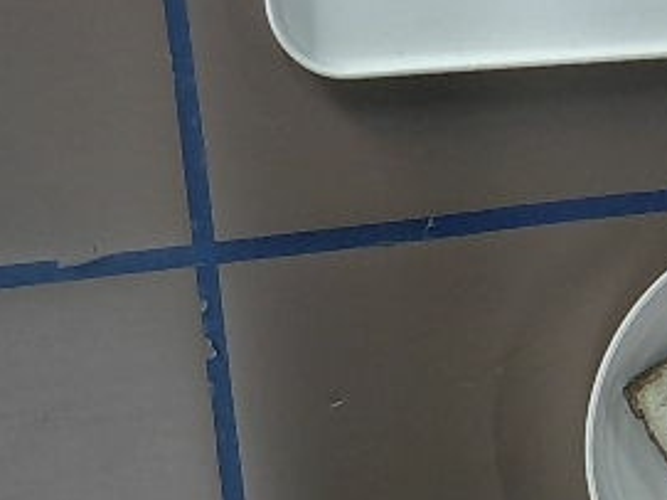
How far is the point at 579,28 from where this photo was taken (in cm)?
51.6

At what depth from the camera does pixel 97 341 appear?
505 millimetres

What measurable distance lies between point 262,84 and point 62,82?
86 millimetres

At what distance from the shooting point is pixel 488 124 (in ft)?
1.694

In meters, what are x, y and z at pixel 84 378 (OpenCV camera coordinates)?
(-0.111, 0.057, 0.505)

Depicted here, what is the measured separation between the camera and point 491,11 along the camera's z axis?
51.3cm

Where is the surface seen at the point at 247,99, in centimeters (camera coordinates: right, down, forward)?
(-3.8, -6.5, 50.8)

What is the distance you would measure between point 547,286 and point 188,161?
0.561 feet

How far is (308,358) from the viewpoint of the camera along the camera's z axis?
0.512m

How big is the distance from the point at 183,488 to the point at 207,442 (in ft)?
0.080

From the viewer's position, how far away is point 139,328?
0.506 m

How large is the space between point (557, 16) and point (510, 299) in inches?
4.97

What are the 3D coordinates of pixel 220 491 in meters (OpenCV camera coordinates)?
(-0.051, 0.110, 0.511)

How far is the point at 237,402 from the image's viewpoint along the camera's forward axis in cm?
51.0

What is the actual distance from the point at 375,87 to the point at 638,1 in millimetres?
123

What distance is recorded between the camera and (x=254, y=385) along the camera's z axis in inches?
20.10

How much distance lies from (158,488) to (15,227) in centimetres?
13.2

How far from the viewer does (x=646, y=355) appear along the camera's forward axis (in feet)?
1.681
